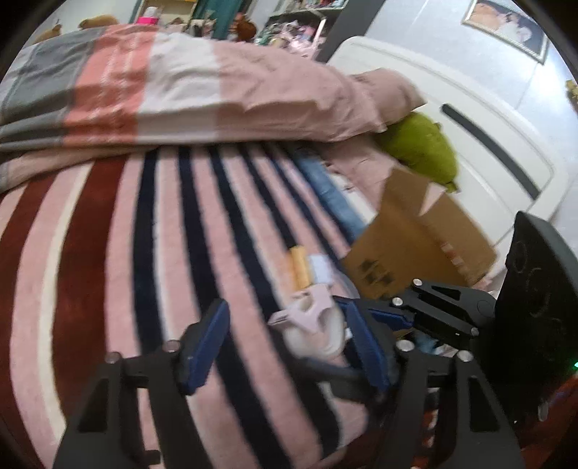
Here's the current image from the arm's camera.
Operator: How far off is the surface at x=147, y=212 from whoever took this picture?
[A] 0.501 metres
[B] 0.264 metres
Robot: B
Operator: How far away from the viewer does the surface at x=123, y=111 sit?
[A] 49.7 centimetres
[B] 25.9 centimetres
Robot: B
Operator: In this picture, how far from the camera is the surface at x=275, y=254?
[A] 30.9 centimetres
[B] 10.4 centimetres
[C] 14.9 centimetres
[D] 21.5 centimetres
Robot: A
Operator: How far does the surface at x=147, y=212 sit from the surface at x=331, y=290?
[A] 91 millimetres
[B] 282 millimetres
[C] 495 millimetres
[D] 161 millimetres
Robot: B
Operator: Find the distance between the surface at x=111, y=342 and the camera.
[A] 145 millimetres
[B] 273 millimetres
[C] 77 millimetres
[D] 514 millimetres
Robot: A
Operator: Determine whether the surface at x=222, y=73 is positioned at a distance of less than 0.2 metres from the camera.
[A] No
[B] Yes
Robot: A
